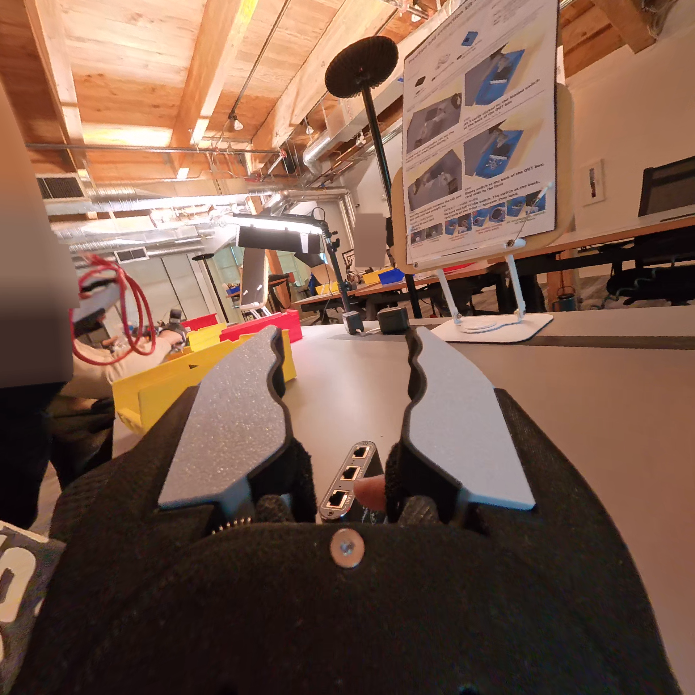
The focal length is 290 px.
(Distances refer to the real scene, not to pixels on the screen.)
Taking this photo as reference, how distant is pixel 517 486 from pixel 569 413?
29.0 cm

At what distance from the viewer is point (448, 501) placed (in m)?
0.065

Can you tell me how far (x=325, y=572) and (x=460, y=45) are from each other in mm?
781

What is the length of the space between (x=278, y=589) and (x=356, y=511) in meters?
0.159

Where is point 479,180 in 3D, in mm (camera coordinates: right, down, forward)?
(231, -293, 511)

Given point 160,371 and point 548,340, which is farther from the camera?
point 160,371

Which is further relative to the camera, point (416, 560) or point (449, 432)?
point (449, 432)

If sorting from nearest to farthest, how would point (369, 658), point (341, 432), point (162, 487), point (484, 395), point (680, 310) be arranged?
point (369, 658) → point (162, 487) → point (484, 395) → point (341, 432) → point (680, 310)

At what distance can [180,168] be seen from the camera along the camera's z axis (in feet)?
14.531

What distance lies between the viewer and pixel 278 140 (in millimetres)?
4420

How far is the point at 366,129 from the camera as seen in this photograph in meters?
4.322

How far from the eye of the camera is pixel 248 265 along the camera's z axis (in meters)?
1.470

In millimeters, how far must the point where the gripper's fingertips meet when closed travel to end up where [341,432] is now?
247

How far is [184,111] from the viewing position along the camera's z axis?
3625 mm

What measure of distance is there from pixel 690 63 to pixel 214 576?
7.644m

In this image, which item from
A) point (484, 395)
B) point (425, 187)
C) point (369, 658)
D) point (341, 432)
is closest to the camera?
point (369, 658)

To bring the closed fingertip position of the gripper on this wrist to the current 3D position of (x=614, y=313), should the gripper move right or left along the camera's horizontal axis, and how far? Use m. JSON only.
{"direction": "right", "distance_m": 0.460}

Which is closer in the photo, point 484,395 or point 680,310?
point 484,395

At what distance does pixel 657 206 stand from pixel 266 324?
2291 millimetres

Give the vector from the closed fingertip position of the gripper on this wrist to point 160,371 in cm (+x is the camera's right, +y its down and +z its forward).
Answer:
(-38.9, 5.8, 46.2)

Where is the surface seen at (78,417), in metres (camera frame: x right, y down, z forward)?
(-0.852, 0.221, 0.924)

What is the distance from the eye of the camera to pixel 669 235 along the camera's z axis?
122.3cm

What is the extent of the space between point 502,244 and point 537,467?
0.503 meters

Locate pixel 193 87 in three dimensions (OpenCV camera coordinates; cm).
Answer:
(-170.8, -289.0, 324.0)

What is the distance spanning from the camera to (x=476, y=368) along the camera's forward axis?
0.328 feet

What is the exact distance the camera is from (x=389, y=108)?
4.588 meters

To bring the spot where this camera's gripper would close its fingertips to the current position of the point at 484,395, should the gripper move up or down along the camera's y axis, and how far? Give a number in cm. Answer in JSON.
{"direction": "down", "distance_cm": 2.3}
